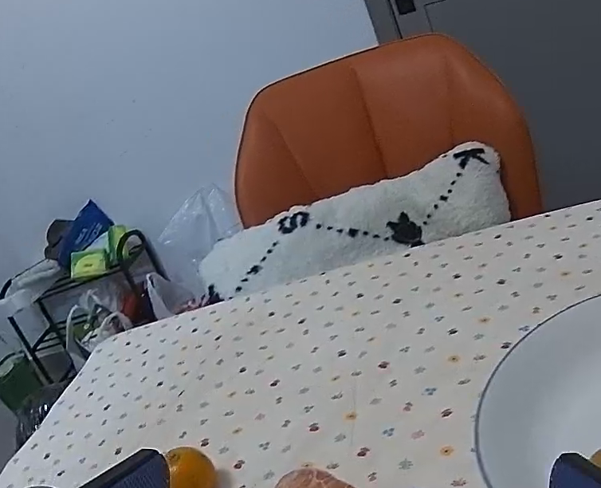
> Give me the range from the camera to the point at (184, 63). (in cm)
190.3 centimetres
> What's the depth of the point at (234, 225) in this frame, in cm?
186.0 centimetres
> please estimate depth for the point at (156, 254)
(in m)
2.195 metres
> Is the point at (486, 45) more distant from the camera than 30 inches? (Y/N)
Y
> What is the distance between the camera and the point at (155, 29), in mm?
1865 millimetres
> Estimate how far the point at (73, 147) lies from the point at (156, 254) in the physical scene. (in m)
0.513 metres
